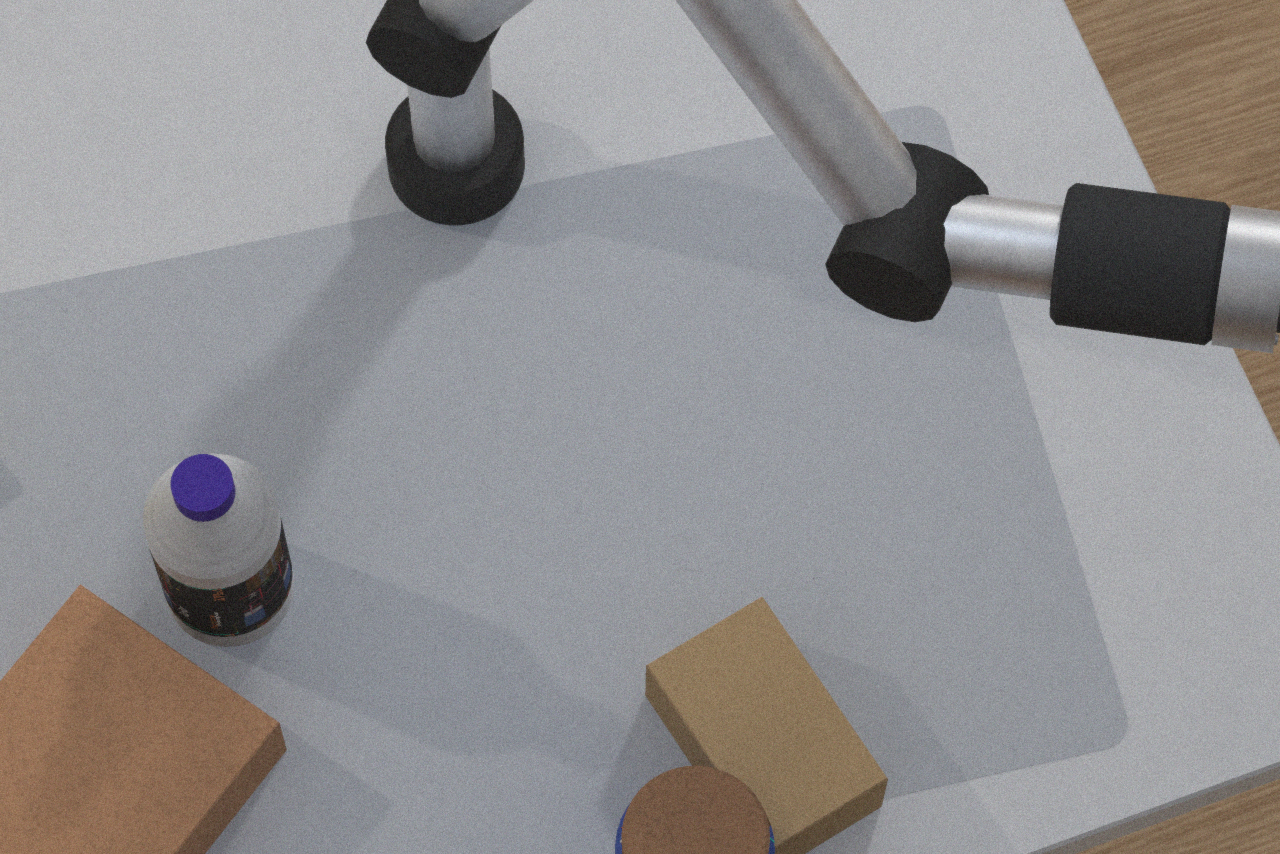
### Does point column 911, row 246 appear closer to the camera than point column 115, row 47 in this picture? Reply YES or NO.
YES

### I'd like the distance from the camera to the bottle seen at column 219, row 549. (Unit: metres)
around 1.72 m

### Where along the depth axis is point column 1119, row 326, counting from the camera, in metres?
around 1.60 m

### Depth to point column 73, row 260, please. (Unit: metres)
around 1.90 m

